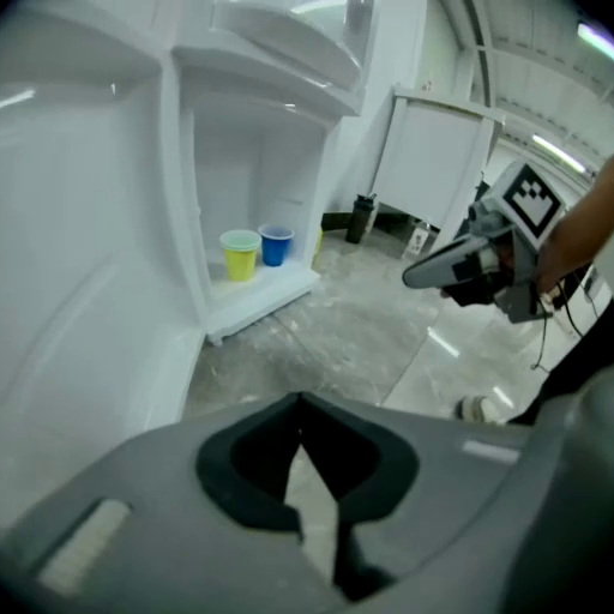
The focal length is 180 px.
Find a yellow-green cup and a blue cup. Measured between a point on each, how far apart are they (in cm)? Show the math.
Yellow-green cup: pixel (240, 257), depth ≈ 31.0 cm
Blue cup: pixel (276, 246), depth ≈ 36.7 cm
Gap across the image ≈ 7.0 cm
Depth gap = 36.7 − 31.0 = 5.7 cm
Total distance = √(gap across the image² + depth gap²) = √(7.0² + 5.7²) = 9.0 cm
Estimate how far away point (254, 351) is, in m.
0.336
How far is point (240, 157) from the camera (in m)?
0.318
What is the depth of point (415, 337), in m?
0.426
